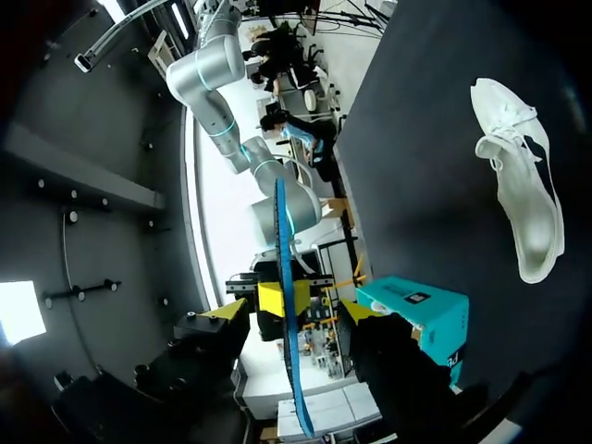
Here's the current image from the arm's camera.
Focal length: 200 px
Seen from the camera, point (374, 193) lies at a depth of 69.5 centimeters.
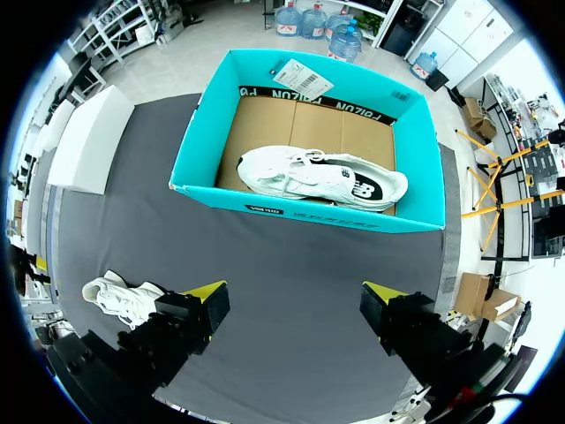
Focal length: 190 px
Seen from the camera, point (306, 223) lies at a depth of 36.1 centimeters.
